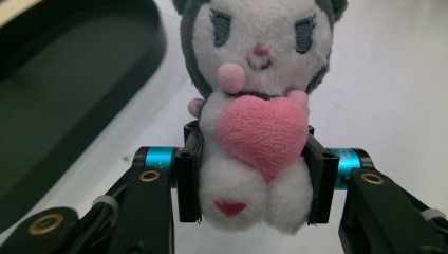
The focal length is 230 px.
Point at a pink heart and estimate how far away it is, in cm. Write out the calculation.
Location: (263, 133)
Opposite edges: (230, 105), (300, 153)
Apparent size = sqrt((300 - 230)^2 + (153 - 105)^2) = 85 px
Physical size ≈ 2.2 cm
Distance = focal length * physical size / apparent size = 230 * 2.2 / 85 = 6.0 cm
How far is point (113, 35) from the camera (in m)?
0.26
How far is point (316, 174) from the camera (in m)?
0.07
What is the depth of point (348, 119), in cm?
21.0
